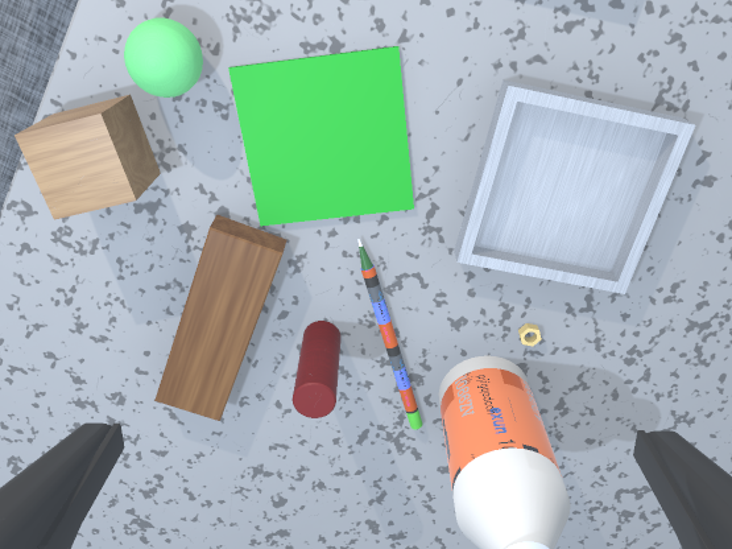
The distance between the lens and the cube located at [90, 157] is 35.7 cm.
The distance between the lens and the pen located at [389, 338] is 44.9 cm.
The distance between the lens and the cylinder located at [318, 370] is 40.1 cm.
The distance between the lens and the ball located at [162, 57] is 34.3 cm.
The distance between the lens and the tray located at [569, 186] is 40.9 cm.
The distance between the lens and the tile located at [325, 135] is 39.6 cm.
